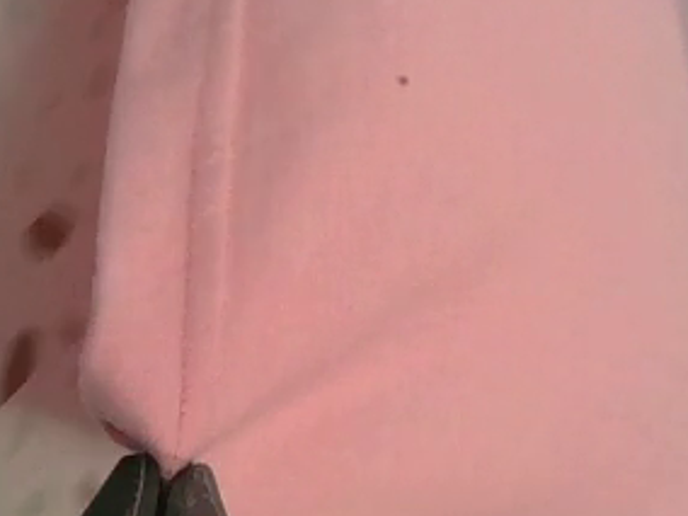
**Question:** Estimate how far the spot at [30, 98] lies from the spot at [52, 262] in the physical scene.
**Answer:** about 5.2cm

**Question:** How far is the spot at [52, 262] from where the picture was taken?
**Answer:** about 29.5cm

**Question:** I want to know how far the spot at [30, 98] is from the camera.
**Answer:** about 29.1cm

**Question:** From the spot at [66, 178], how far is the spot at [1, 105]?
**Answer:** about 3.2cm

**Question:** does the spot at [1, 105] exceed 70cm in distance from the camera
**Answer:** nope

